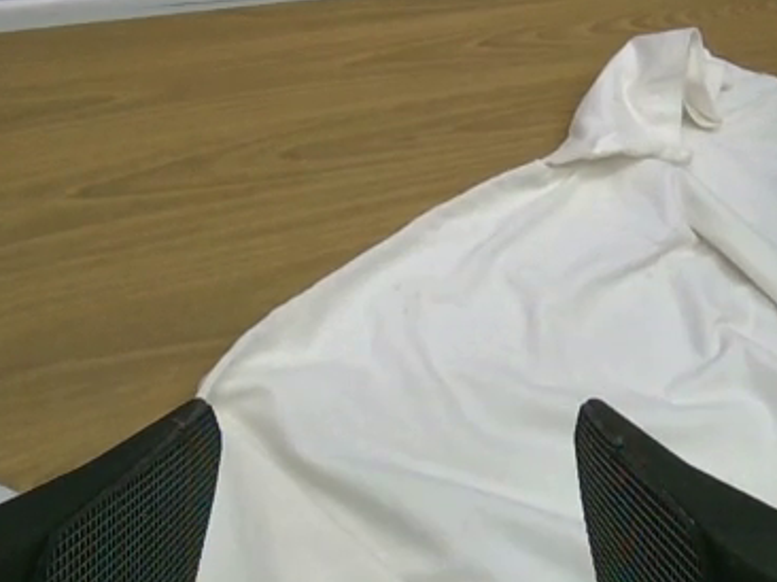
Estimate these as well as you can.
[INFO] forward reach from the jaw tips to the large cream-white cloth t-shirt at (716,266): 267 mm
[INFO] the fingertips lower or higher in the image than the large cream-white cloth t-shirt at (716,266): lower
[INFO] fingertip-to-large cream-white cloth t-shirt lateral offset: 183 mm to the right
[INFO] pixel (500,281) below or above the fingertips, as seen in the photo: above
